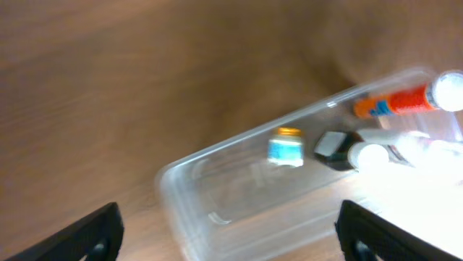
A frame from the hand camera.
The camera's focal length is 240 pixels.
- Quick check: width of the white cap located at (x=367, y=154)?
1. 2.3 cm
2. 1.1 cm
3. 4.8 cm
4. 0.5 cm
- 1.
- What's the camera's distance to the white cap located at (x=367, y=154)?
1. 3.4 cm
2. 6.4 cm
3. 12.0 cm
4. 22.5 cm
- 4.
